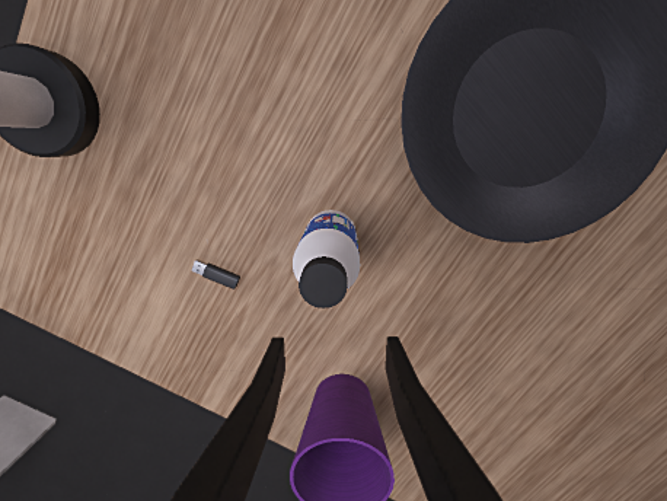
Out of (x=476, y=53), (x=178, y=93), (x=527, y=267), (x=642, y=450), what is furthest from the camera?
(x=642, y=450)

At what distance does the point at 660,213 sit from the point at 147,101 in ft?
1.570

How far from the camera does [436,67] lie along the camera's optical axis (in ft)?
0.836

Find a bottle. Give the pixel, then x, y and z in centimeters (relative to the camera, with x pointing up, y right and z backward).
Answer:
(326, 254), at (-0.2, -0.4, -21.3)

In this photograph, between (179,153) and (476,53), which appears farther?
(179,153)

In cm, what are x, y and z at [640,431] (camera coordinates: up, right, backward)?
(-20.5, 34.9, -37.5)

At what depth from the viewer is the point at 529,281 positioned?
0.324m

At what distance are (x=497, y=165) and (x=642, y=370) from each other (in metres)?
0.283

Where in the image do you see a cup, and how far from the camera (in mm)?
[342,465], 335 mm

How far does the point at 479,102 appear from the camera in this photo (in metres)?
0.271

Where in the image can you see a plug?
[216, 274]

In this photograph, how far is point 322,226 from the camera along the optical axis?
0.808 ft

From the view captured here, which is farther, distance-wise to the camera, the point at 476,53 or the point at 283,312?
the point at 283,312

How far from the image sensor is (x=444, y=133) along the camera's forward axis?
0.907 feet

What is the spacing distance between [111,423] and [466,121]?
167.3cm

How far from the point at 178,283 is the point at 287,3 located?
27.7 centimetres

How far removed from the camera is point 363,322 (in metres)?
0.344

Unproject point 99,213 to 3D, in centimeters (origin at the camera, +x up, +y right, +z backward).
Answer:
(3.7, -22.9, -31.7)

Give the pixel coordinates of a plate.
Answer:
(543, 96)

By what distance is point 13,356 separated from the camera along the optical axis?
4.118 feet

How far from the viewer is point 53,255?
33.3 cm
